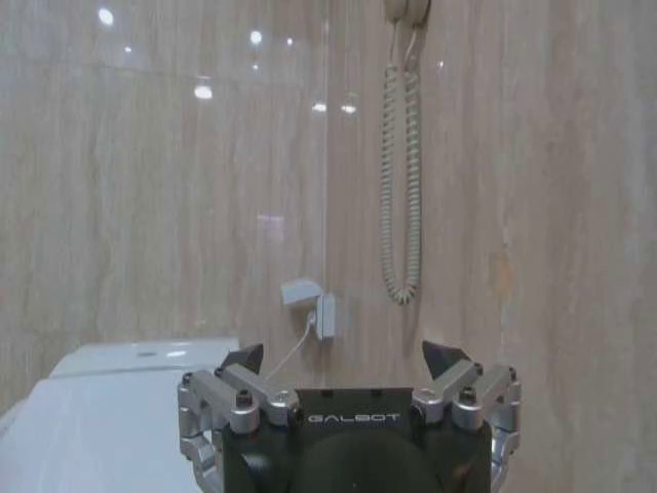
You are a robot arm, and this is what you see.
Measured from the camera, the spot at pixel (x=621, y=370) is 0.175 m away.
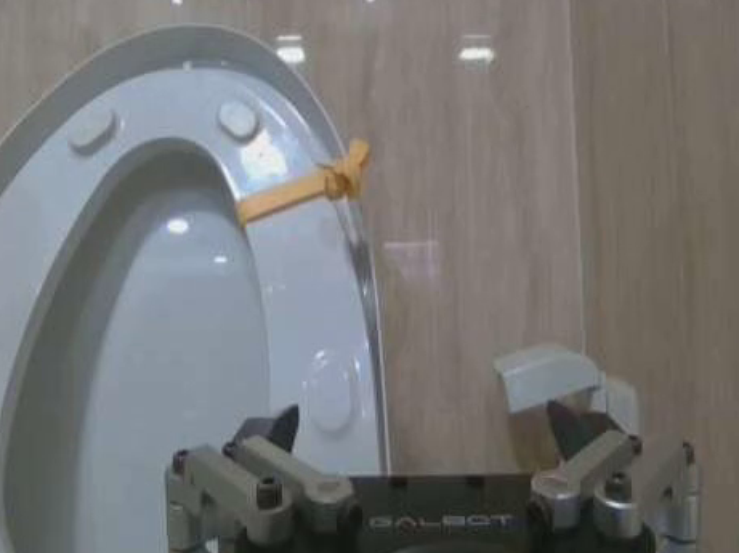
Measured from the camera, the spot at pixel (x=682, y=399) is 0.433 m away.
